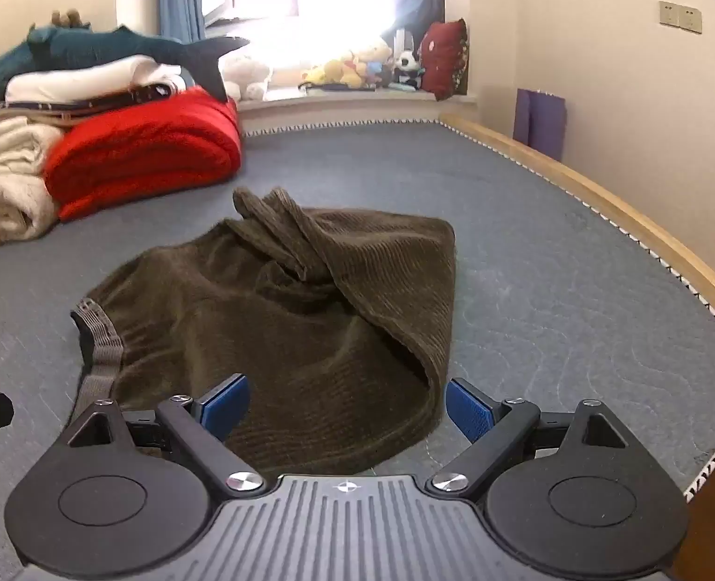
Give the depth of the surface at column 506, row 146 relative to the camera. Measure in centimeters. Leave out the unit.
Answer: 104.6
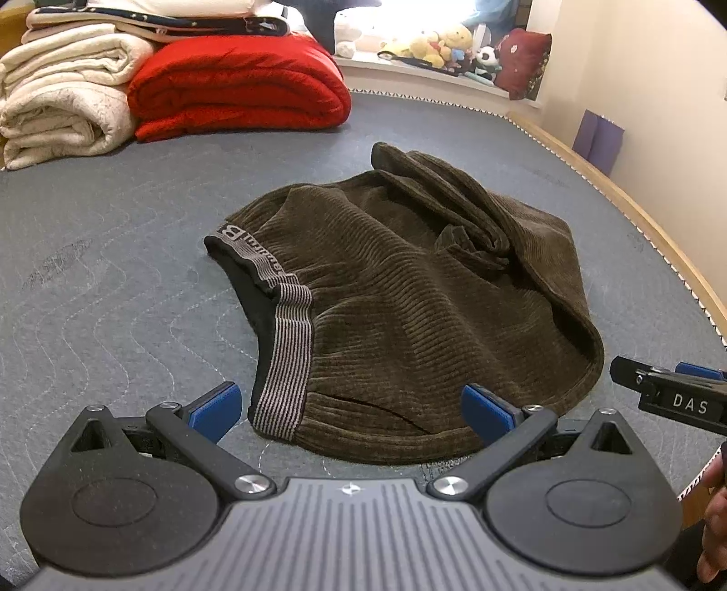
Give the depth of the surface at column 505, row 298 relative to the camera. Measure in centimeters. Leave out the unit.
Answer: 41.1
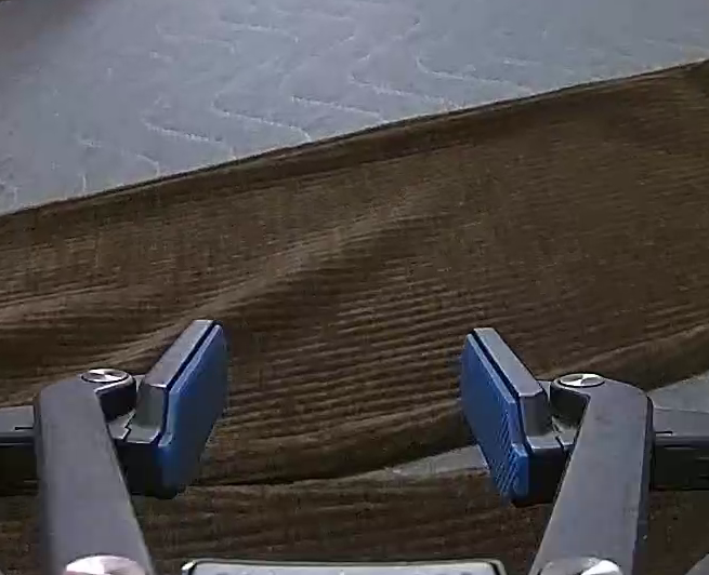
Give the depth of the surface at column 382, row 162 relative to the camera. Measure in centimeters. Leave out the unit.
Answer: 52.4
